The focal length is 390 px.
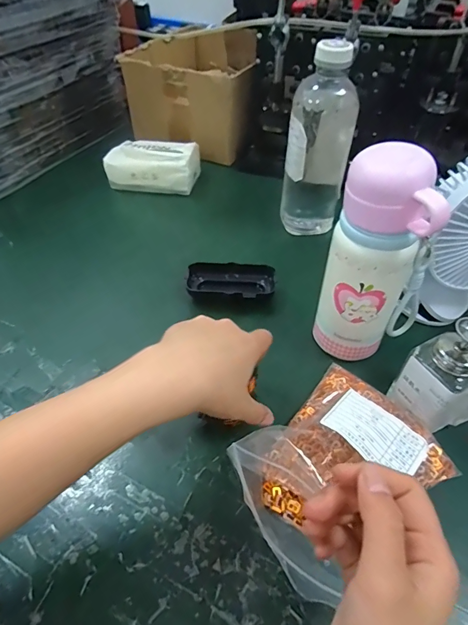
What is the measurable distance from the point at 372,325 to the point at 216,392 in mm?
204

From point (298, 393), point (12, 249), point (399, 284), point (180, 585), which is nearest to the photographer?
point (180, 585)

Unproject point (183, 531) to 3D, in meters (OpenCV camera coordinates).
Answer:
(-0.041, 0.176, 0.316)

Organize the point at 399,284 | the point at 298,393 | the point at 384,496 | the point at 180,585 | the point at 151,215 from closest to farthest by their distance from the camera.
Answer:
1. the point at 384,496
2. the point at 180,585
3. the point at 399,284
4. the point at 298,393
5. the point at 151,215

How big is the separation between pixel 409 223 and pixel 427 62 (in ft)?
1.806

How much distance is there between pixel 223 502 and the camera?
0.332 metres

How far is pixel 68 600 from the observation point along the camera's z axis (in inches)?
11.22

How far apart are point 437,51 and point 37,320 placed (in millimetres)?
782

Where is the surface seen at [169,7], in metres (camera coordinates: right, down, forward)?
(-0.170, -0.799, 1.031)

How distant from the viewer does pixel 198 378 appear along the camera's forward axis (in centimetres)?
25.0

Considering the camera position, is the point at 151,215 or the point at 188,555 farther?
the point at 151,215

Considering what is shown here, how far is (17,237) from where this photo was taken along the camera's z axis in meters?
0.613

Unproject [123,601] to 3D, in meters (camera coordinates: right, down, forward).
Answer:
(-0.080, 0.210, 0.286)

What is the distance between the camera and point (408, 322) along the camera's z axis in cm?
41.7

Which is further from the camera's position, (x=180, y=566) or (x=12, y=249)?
(x=12, y=249)

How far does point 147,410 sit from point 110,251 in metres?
0.473

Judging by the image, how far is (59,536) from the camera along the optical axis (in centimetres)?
31.3

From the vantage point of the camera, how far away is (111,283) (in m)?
0.649

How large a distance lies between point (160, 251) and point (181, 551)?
0.469 meters

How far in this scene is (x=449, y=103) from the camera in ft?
2.273

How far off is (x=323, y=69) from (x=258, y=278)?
25.3cm

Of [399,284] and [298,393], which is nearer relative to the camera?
[399,284]

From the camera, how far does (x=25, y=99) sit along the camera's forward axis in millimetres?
635
